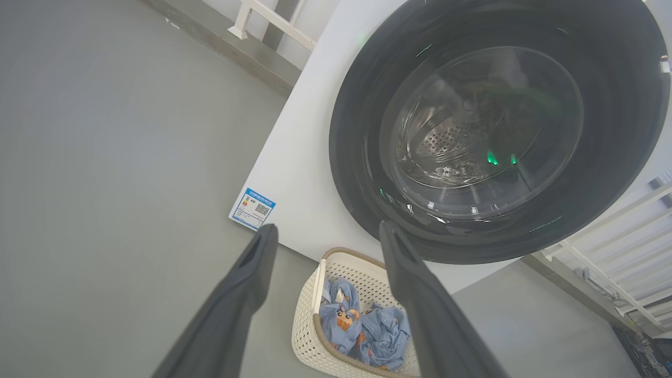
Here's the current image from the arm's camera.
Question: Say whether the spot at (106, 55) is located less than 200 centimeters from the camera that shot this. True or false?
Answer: True.

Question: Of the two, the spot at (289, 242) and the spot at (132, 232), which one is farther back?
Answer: The spot at (289, 242).

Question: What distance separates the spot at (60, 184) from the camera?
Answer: Approx. 44.5 centimeters.

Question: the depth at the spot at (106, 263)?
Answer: Approx. 41.1 centimeters.

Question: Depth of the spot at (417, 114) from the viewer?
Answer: Approx. 43.8 centimeters.

